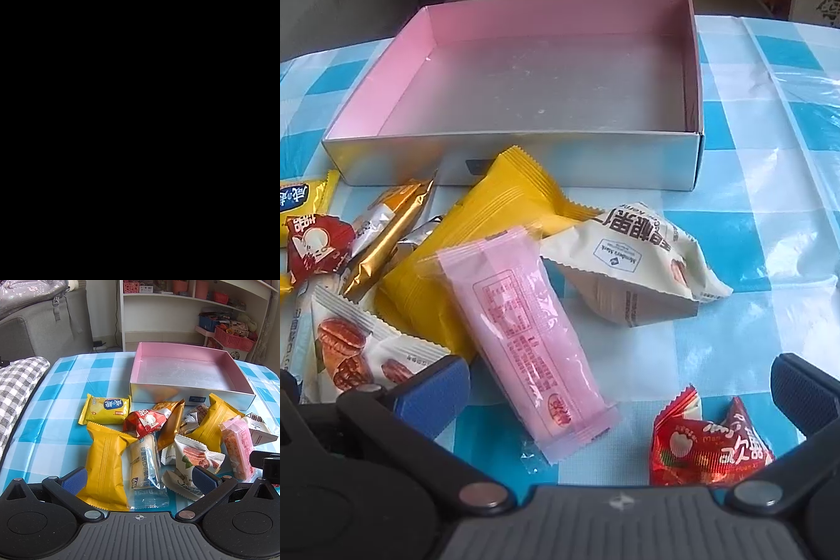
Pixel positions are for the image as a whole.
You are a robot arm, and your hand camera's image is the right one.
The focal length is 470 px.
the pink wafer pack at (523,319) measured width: 3.8 centimeters
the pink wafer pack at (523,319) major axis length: 9.9 centimeters
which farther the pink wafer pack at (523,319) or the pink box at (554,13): the pink box
